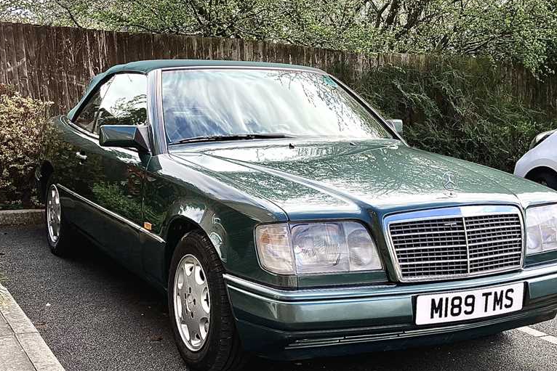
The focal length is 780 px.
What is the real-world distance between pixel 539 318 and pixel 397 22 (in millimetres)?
9657

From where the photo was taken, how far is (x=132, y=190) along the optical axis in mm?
4733

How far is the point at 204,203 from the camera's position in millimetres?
3849

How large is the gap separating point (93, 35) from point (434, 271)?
7330 mm

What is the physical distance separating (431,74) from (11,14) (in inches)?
242

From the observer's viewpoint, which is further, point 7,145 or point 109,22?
point 109,22

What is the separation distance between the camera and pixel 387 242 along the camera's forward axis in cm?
343

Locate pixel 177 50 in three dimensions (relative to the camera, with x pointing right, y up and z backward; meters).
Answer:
(-1.33, 1.78, -10.36)

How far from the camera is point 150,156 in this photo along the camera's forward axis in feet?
15.2

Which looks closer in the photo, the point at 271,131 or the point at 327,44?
the point at 271,131

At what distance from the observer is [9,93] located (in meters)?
9.10

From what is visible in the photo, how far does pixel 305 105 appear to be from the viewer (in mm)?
5206

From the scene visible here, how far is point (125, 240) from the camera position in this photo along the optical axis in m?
4.85

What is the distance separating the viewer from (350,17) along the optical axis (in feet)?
39.9

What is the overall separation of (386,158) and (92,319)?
2133mm

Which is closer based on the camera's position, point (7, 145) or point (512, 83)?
point (7, 145)

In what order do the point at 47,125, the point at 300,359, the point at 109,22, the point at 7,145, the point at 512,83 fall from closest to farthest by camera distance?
the point at 300,359 < the point at 47,125 < the point at 7,145 < the point at 109,22 < the point at 512,83

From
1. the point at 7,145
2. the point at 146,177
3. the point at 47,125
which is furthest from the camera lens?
the point at 7,145

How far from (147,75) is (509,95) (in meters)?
8.52

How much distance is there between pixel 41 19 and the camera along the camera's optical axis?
11.4 metres

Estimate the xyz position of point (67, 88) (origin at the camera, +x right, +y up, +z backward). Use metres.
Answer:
(-2.58, 1.18, -9.64)

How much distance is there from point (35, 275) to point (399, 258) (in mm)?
3539

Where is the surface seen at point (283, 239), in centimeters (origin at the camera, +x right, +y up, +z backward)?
(2, -23, -339)
